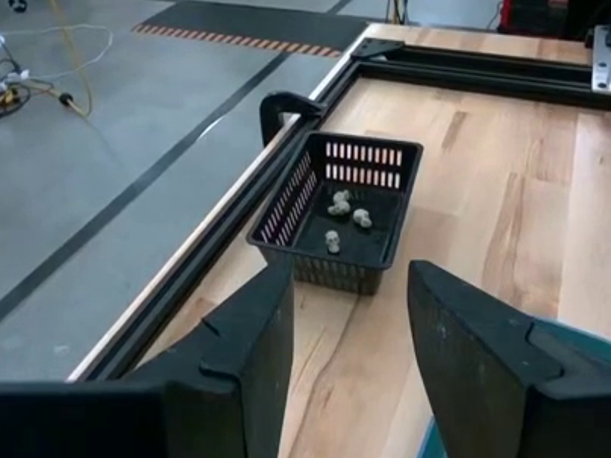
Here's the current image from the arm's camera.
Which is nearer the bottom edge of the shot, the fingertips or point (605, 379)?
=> point (605, 379)
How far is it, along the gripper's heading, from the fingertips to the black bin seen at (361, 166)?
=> roughly 35.7 cm
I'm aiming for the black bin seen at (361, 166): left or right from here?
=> right
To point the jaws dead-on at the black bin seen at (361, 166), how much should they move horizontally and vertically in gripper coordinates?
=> right by 4.0 cm, then down by 7.9 cm
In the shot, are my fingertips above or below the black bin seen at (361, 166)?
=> below
